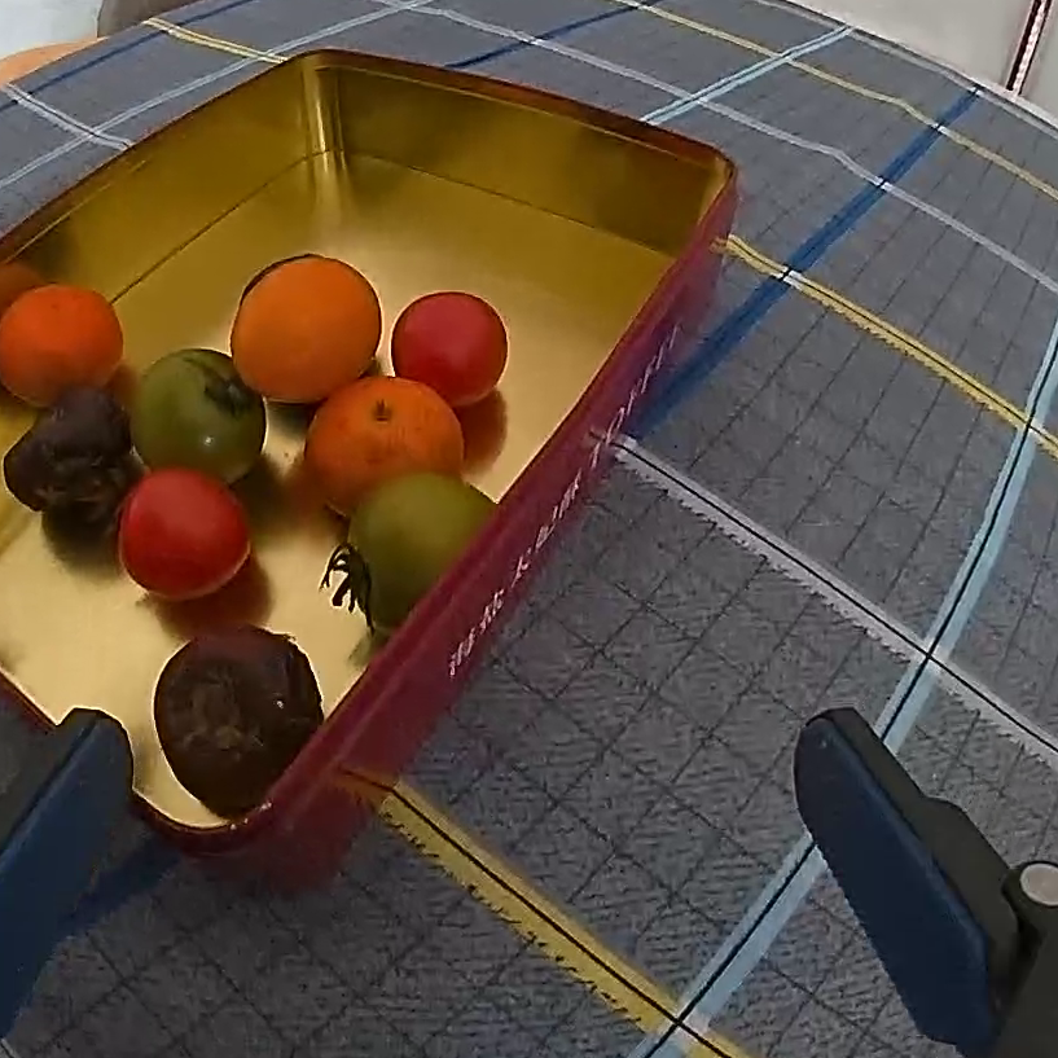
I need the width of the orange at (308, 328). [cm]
3.8 centimetres.
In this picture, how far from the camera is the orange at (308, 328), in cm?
18.2 centimetres.
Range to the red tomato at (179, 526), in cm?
16.9 centimetres.
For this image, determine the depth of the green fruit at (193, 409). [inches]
7.2 inches.
